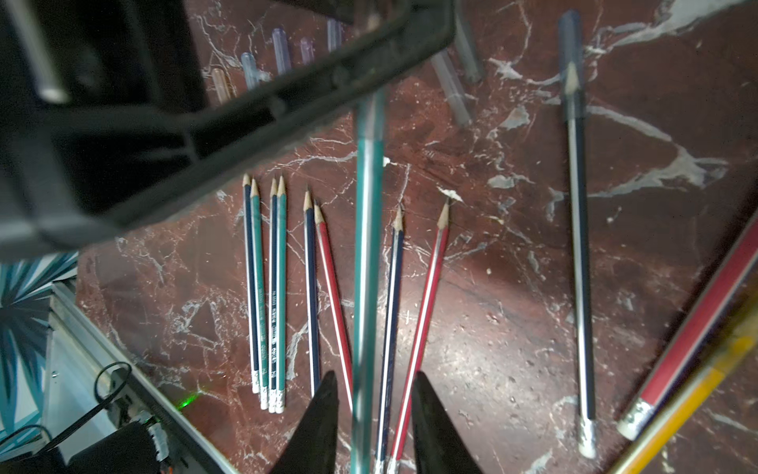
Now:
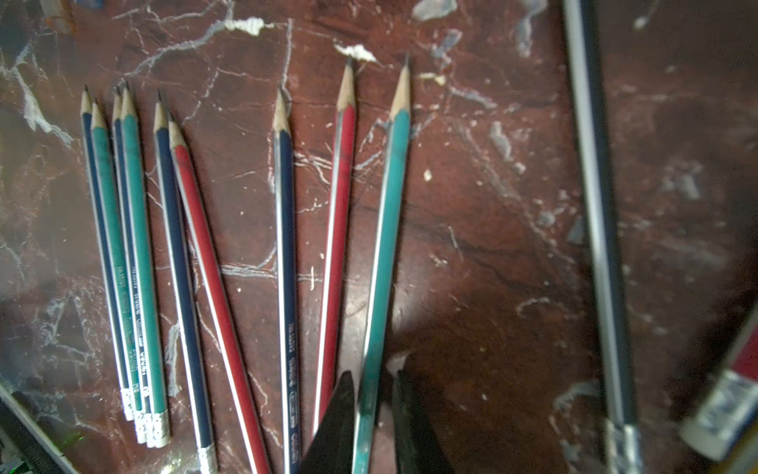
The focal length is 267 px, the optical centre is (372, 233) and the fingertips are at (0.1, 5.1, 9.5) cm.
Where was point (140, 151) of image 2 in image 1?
[286, 216]
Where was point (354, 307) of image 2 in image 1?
[435, 338]
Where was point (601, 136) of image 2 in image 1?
[586, 271]
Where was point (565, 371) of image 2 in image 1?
[560, 389]
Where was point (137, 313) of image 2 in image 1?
[273, 321]
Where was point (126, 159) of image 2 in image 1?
[278, 222]
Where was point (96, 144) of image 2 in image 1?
[253, 206]
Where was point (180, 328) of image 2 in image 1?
[306, 335]
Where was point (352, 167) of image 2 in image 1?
[442, 258]
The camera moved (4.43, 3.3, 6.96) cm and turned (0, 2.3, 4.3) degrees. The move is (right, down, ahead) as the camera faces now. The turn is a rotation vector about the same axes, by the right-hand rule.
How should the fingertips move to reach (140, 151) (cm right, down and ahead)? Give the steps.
Same point in image 1: (286, 216)
Lens distortion: small
With the camera's turn undone = (286, 216) rotated by (0, -2.3, -4.3) degrees = (273, 223)
Parallax in x = 273 - 140 = 133 px
Pixels from centre = 273 - 372 = -99 px
Depth = (focal length × move right - pixels from centre × move ahead) / parallax = (267 × 4.43 - (-99) × 6.96) / 133 = (1182.81 - (-689.04)) / 133 = 1871.85 / 133 = 14.1 cm
Right of the camera ≈ -12.3 cm
Down from the camera ≈ -4.1 cm
From the fingertips = (right, down, depth) - fingertips = (-12.3, -4.1, 14.1) - (0.1, 5.1, 9.5) = (-12.4, -9.2, 4.6) cm
If I closed now, would that point be between the fingertips? no
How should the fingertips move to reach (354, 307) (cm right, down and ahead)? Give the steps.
Same point in image 1: (435, 338)
Lens distortion: small
With the camera's turn undone = (435, 338) rotated by (0, -2.3, -4.3) degrees = (431, 332)
Parallax in x = 431 - 354 = 77 px
Pixels from centre = 431 - 372 = 59 px
Depth = (focal length × move right - pixels from centre × move ahead) / parallax = (267 × 4.43 - 59 × 6.96) / 77 = (1182.81 - 410.64) / 77 = 772.17 / 77 = 10.0 cm
Right of the camera ≈ -0.7 cm
Down from the camera ≈ 2.6 cm
From the fingertips = (right, down, depth) - fingertips = (-0.7, 2.6, 10.0) - (0.1, 5.1, 9.5) = (-0.8, -2.5, 0.5) cm
If I closed now, would that point be between the fingertips? no
